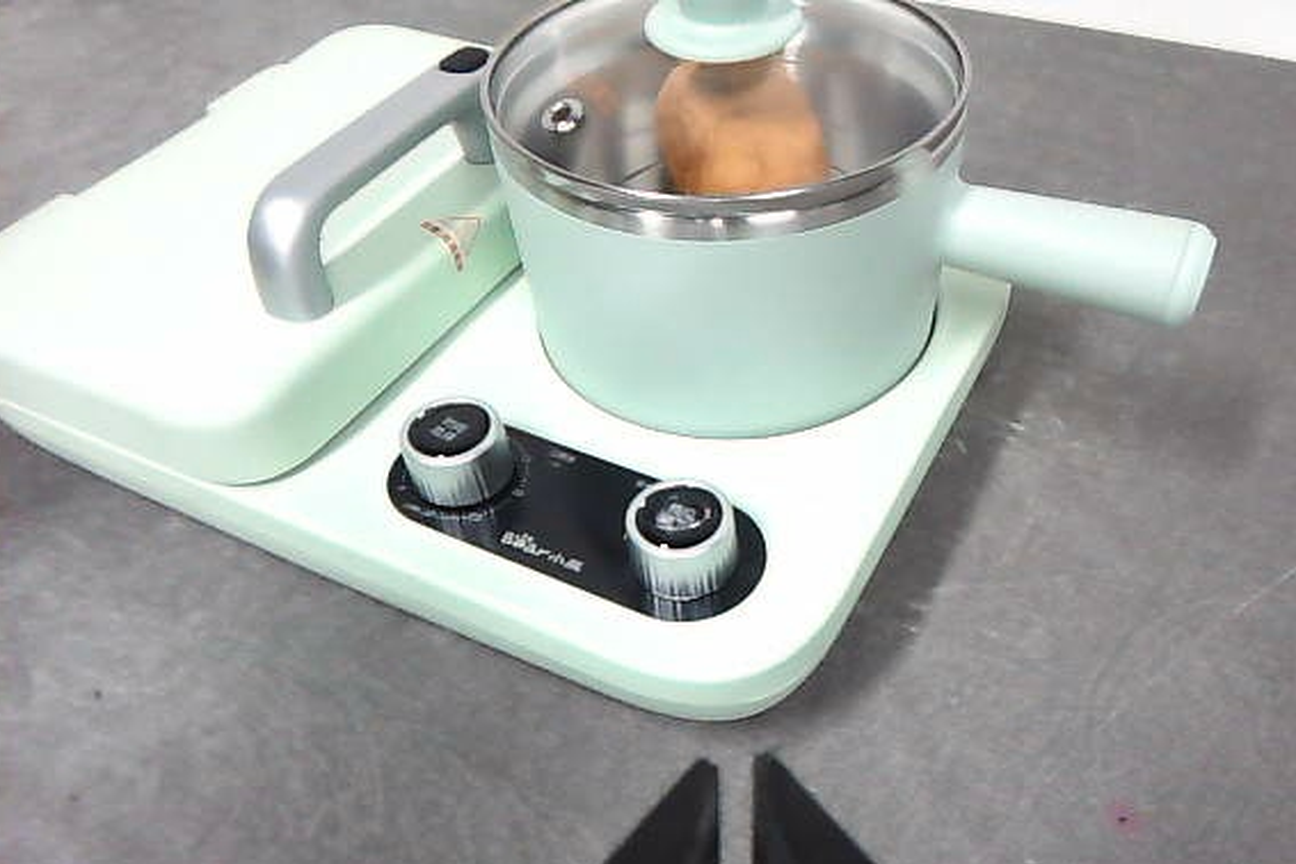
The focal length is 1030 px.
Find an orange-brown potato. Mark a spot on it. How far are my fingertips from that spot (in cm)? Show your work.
Where the fingertips would meet: at (739, 792), depth ≈ 12.3 cm
Orange-brown potato: at (741, 131), depth ≈ 33.4 cm
Forward = object depth − fingertip depth = 33.4 − 12.3 = 21.1 cm
Right of the fingertips ≈ 0.2 cm
Down from the fingertips ≈ -16.3 cm
Total distance = √(forward² + right² + down²) = √(21.1² + 0.2² + (-16.3)²) = 26.7 cm
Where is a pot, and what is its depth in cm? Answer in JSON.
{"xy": [741, 314], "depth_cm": 31.7}
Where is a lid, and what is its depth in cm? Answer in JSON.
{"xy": [572, 85], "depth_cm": 36.8}
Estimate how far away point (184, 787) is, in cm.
33.8
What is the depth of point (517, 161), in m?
0.316
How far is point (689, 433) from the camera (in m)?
0.357
